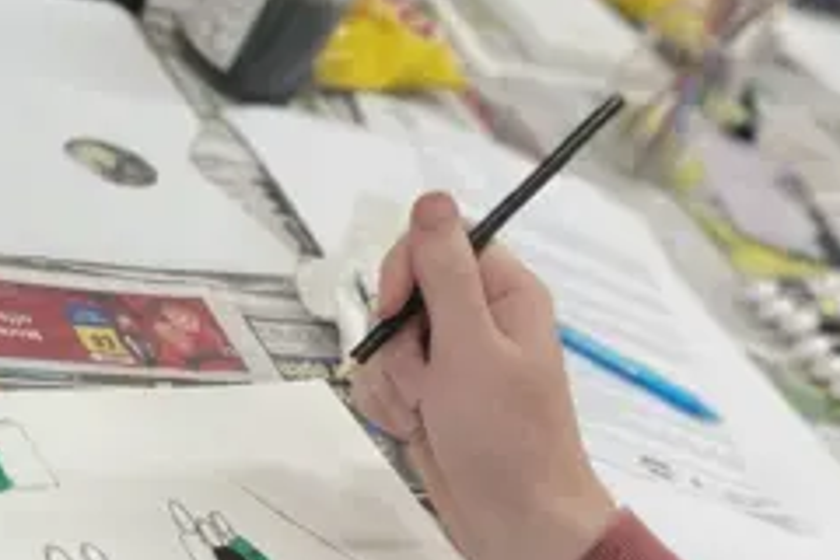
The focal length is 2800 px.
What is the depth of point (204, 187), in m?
1.181
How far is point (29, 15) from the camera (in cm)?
123.8
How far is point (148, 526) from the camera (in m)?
0.962
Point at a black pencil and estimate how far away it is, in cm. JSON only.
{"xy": [495, 222], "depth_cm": 102.0}
